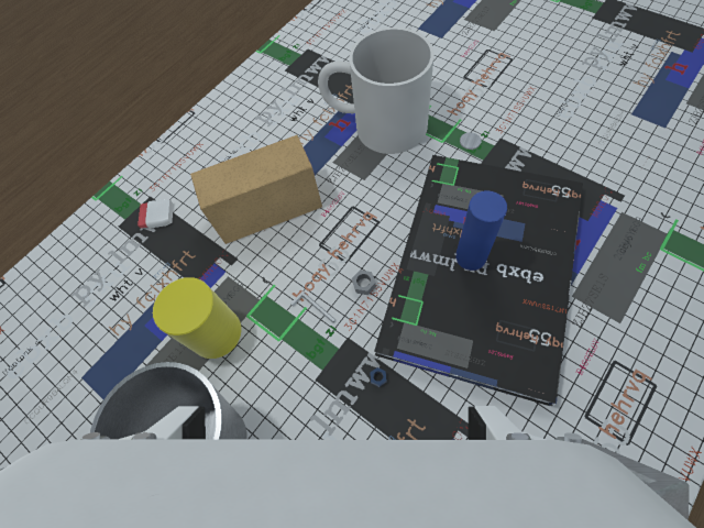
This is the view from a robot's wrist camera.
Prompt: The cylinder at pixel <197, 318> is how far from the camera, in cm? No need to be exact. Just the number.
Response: 33

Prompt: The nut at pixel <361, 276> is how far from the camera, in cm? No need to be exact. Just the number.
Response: 41

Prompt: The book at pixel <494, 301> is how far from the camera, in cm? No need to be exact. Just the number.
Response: 38

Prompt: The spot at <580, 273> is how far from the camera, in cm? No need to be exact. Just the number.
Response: 40

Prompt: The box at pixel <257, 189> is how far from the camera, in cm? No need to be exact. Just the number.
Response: 39

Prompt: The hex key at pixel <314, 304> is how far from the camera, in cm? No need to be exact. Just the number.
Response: 40

